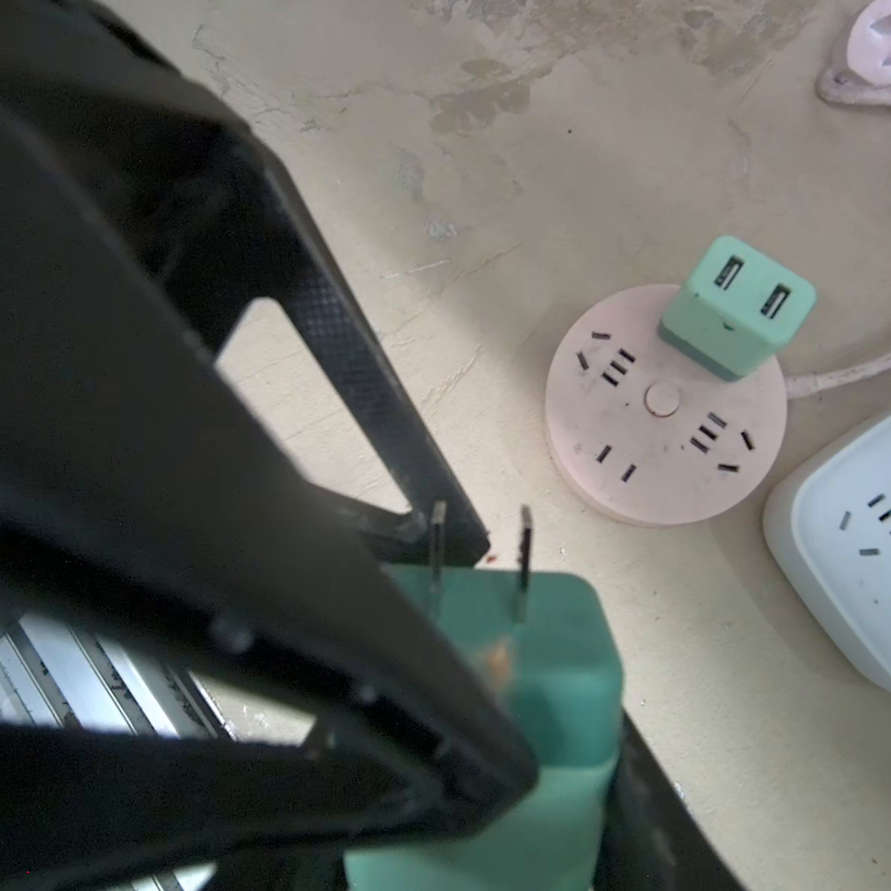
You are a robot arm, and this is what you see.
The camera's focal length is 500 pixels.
Would the left arm have the shorter reach to the mint-green charger plug @ 736,313, if arms stood at the photo's left and right edges? Answer: no
In which direction, right or left, would the round pink power strip @ 662,437 travel across the frame if it were brought toward the middle? Answer: left
